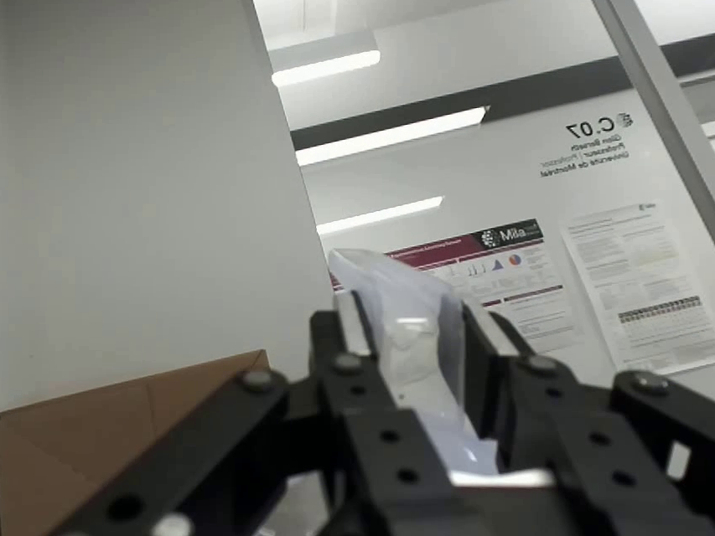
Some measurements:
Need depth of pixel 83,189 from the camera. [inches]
~52.3 inches
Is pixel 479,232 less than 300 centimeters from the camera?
yes
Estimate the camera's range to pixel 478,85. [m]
~2.640 meters
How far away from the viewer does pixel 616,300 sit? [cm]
~226.9 centimeters
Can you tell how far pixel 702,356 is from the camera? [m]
~2.192 meters
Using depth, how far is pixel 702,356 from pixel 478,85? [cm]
~131.6 centimeters
